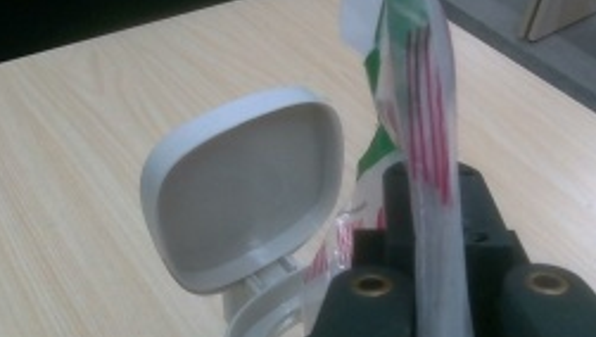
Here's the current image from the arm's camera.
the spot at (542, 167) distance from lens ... 15.9 inches
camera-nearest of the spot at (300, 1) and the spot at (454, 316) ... the spot at (454, 316)
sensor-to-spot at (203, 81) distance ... 18.2 inches
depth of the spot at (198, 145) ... 6.2 inches
